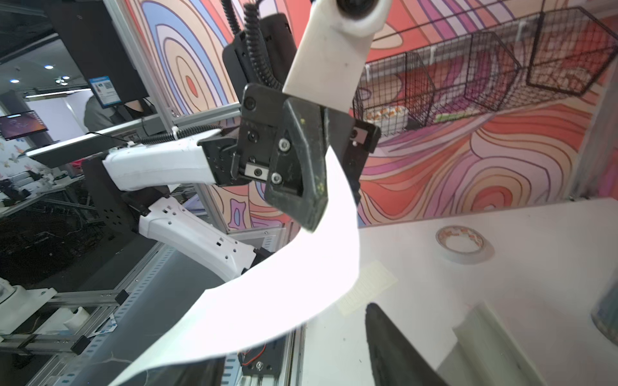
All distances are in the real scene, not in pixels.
How far apart, point to point, are the spot at pixel [433, 87] and the spot at pixel [230, 229]? Roughly is fine.
=> About 71 centimeters.
Looking at this photo, is the spot at pixel [215, 260] farther from the camera than the spot at pixel [505, 252]? Answer yes or no.
=> No
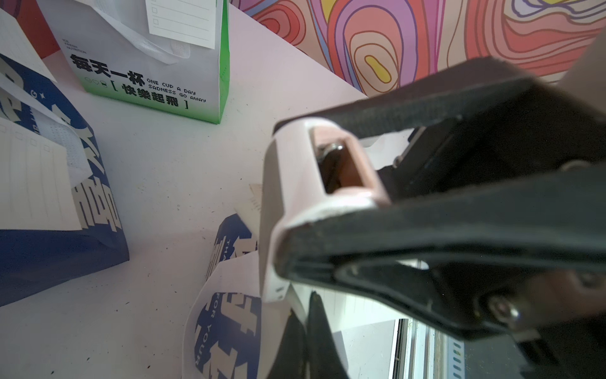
How far apart, point to point, are the spot at pixel [177, 330] and the spot at pixel [442, 93]? Roughly is fine.
=> About 35 centimeters.
Looking at this photo, is the spot at pixel [381, 81] farther from the camera than the spot at pixel [432, 51]? Answer yes or no.
=> Yes
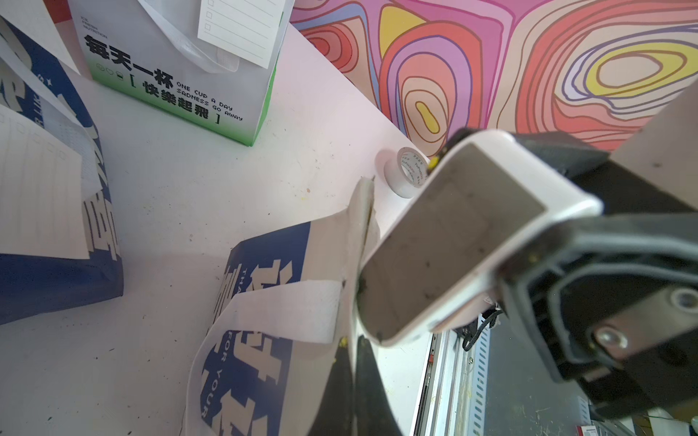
How far apart, point to point, are the spot at pixel [488, 422] and the spot at pixel [167, 93]? Roughly is fine.
=> About 71 centimeters.
Looking at this photo, is the spot at pixel [488, 422] farther from the camera than the spot at pixel [389, 138]? Answer yes or no.
=> No
